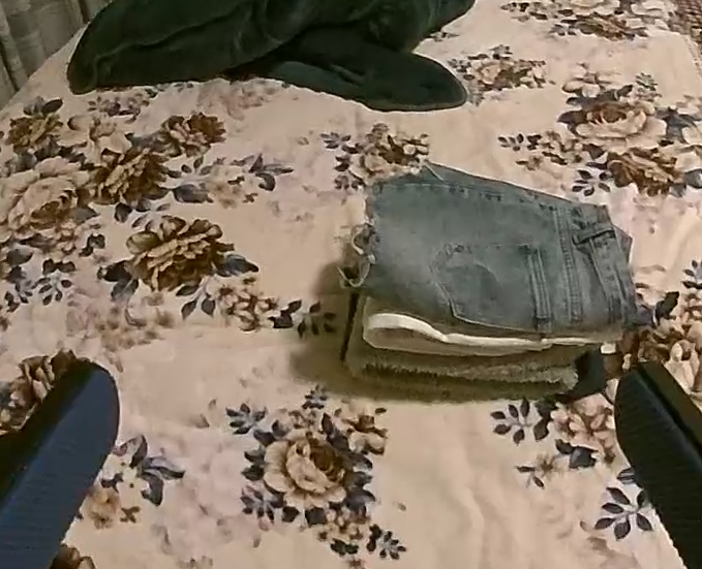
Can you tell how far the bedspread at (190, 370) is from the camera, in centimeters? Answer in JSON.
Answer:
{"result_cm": 88.1}
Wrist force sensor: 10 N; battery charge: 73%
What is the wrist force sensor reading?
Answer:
10 N
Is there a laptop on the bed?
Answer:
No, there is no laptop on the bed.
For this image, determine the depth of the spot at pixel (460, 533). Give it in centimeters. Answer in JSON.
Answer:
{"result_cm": 70.5}
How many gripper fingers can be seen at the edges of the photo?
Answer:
Two gripper fingers can be seen.
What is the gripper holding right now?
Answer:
Nothing, it's empty.
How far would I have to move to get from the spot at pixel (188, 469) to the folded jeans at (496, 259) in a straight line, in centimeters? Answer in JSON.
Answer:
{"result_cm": 47.2}
